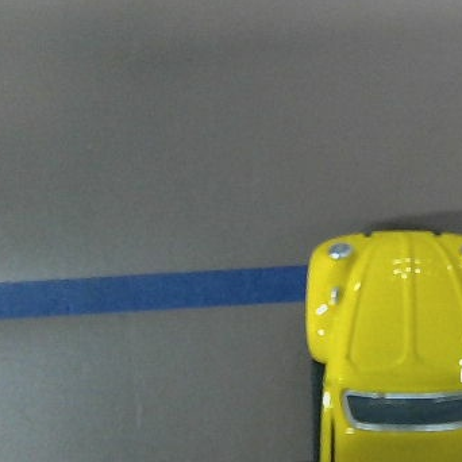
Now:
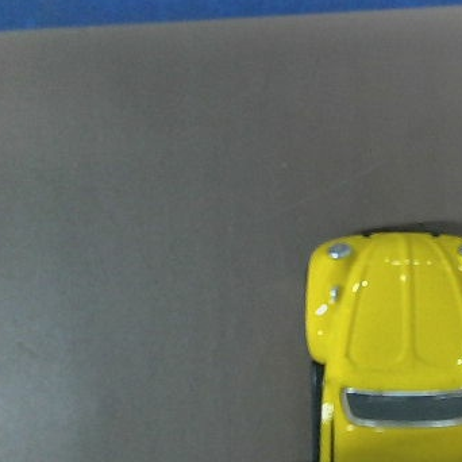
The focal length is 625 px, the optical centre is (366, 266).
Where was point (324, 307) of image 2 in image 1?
moved
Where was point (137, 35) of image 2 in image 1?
[173, 312]
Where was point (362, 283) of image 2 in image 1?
moved
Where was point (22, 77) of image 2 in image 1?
[64, 352]
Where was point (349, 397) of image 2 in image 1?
moved
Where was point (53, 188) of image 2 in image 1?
[93, 456]
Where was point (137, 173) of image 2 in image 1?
[173, 442]
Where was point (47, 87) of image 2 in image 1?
[88, 360]
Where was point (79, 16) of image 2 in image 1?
[118, 294]
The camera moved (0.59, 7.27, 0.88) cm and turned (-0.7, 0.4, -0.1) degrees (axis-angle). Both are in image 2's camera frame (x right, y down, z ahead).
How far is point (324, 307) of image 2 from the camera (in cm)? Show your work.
In image 1: it moved, so can't triangulate
Depth by eye ≈ 14.4 cm
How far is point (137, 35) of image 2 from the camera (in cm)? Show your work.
In image 1: (173, 312)
Lens distortion: small
Corrected for the turn = (173, 312) rotated by (0.7, -0.4, 0.1) degrees = (168, 304)
Parallax in y = 304 - 35 = 269 px
Pixels from centre = 304 - 266 = 38 px
Depth = (focal length × move down - pixels from centre × move ahead) / parallax = (625 × 7.27 - 38 × 0.88) / 269 = (4543.75 - 33.44) / 269 = 4510.31 / 269 = 16.8 cm
